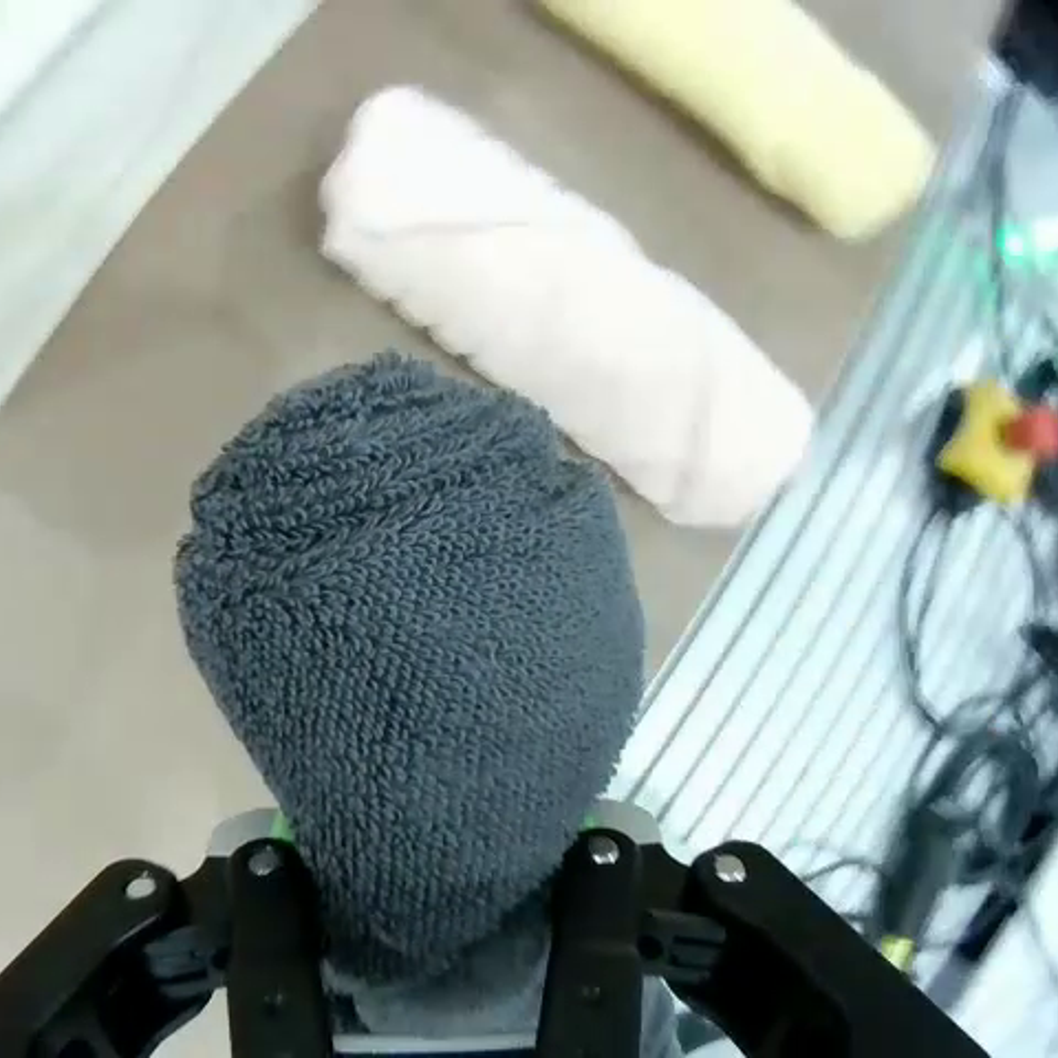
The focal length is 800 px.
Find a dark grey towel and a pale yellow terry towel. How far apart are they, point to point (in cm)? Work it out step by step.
Dark grey towel: at (411, 605), depth ≈ 9.4 cm
Pale yellow terry towel: at (754, 67), depth ≈ 28.5 cm
Gap in the image plane ≈ 25.9 cm
Depth gap = 28.5 − 9.4 = 19.1 cm
Distance = √(gap in the image plane² + depth gap²) = √(25.9² + 19.1²) = 32.2 cm
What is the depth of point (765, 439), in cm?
27.9
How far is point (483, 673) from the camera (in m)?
0.095
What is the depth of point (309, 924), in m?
0.092
